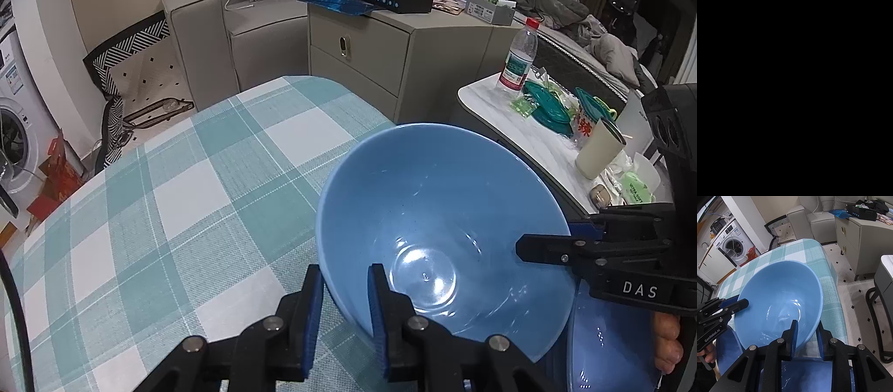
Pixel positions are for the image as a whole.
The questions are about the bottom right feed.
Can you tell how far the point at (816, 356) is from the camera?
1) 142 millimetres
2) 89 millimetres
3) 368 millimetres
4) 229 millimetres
1

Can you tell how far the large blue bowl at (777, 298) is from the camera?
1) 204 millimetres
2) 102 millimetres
1

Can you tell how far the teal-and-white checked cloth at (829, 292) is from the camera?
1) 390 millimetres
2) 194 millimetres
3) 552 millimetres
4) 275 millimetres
2

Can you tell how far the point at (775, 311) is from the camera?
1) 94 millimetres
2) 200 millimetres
2

